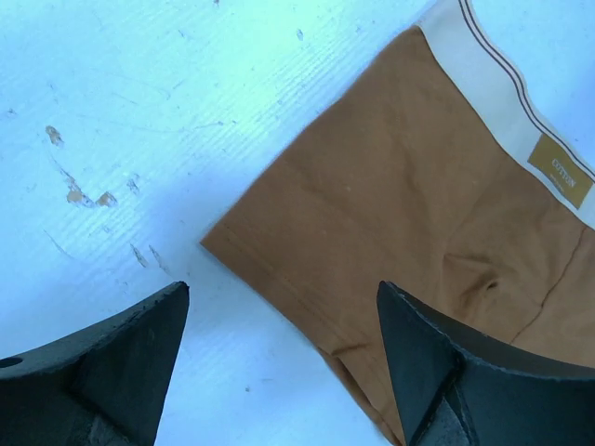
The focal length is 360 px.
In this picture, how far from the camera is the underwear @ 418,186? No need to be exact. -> 22 cm
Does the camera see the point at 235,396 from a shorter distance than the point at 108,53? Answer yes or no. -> No
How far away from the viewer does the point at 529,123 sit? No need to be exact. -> 24 cm
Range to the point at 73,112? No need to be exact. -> 17 cm
